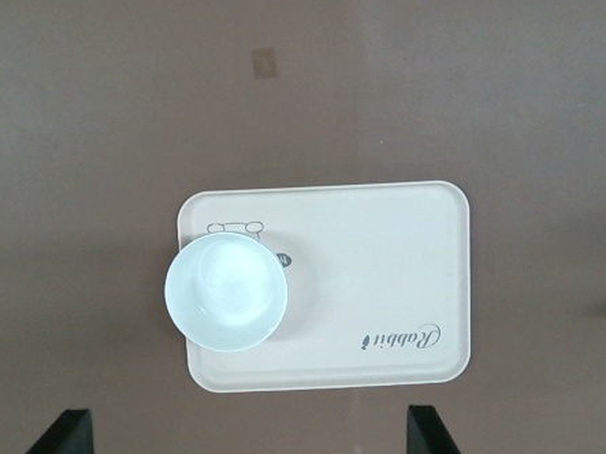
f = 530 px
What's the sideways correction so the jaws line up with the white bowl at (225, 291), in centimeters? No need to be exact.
Left 5 cm.
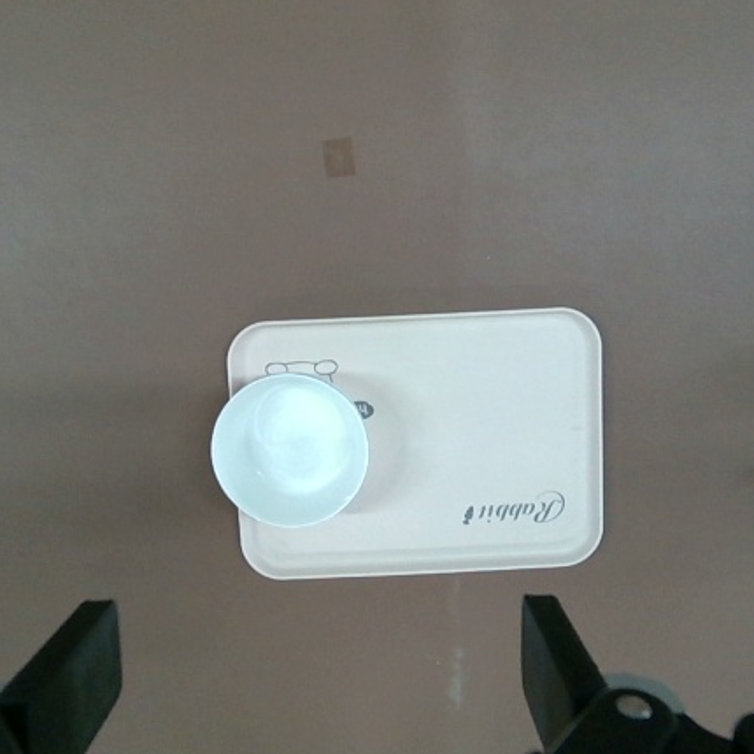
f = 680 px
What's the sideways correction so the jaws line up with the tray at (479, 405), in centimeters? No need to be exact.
Right 10 cm.
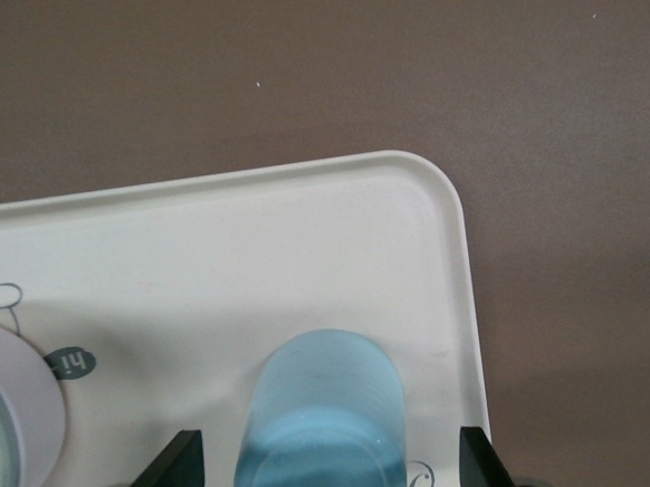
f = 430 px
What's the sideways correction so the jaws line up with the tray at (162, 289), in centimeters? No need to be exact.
Left 9 cm.
